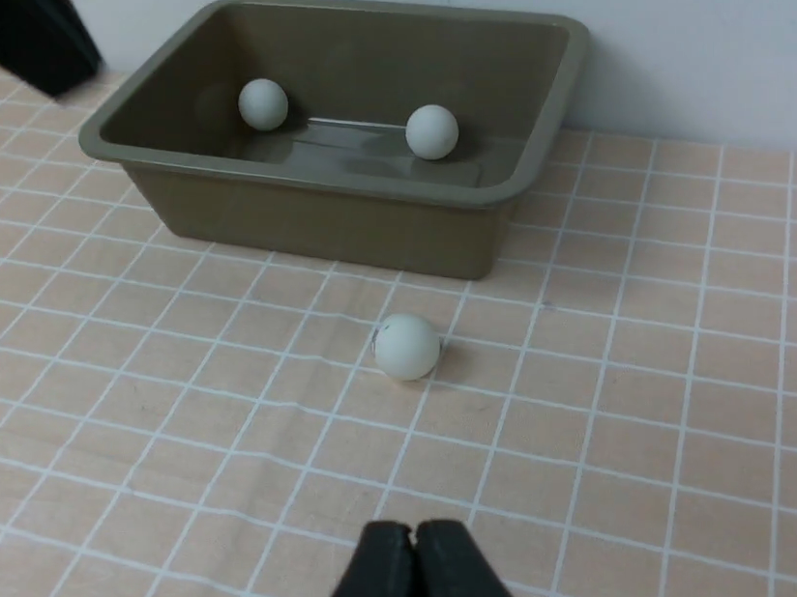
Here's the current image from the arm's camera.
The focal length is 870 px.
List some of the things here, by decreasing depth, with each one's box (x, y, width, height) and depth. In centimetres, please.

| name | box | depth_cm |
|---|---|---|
| white ball | [238, 78, 50, 53] | 69.9 |
| white ball | [406, 104, 53, 56] | 65.7 |
| white ball | [373, 314, 68, 67] | 50.0 |

